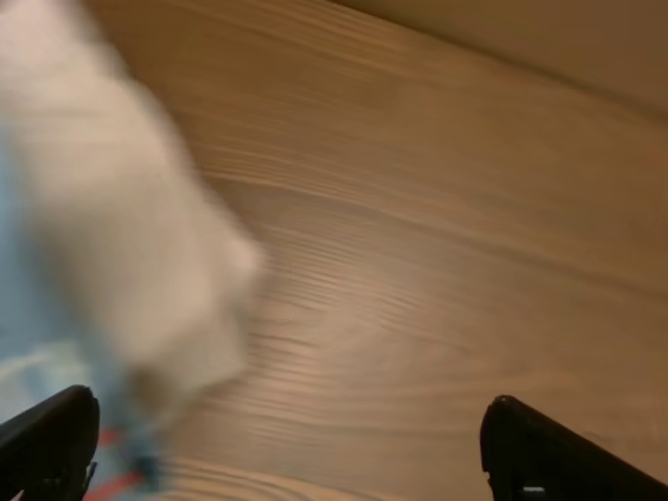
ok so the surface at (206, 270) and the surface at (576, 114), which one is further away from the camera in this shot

surface at (576, 114)

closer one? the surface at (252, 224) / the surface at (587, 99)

surface at (252, 224)

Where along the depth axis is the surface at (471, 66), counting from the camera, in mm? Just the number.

403

